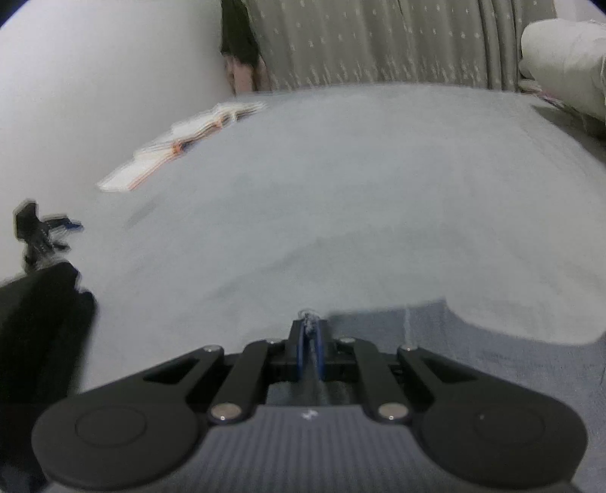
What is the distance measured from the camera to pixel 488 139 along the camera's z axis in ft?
1.266

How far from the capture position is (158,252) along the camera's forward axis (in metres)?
0.321

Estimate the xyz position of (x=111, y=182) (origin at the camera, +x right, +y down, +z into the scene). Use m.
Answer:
(-0.630, -0.248, 0.712)

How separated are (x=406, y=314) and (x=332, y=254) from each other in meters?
0.095

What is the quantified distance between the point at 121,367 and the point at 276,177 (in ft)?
1.041

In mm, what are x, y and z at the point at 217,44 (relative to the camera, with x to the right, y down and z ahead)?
(-712, -1680, 1629)

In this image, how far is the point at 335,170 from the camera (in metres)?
0.377

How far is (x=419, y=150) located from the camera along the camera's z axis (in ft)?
1.257

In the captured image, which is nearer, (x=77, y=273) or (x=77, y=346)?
(x=77, y=346)

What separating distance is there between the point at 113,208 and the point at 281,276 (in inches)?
21.01

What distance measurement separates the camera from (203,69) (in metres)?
1.623

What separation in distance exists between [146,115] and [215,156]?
1.339m

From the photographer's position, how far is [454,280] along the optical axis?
0.200 metres

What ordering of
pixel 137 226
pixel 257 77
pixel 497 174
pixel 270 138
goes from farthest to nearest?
pixel 257 77 > pixel 270 138 > pixel 137 226 > pixel 497 174

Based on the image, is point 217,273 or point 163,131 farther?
point 163,131

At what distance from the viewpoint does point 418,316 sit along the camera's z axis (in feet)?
0.565

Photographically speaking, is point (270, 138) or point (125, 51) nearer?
point (270, 138)

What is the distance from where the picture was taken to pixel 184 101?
159.9 cm

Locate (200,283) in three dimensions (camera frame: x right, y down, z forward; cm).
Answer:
(-10.4, 2.1, 25.6)

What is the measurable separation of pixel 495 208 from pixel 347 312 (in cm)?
20.5

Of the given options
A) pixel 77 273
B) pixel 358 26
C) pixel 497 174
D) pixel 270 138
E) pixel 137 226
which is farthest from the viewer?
pixel 358 26

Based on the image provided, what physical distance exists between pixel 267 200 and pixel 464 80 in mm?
1909

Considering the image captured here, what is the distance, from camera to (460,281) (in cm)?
19.6
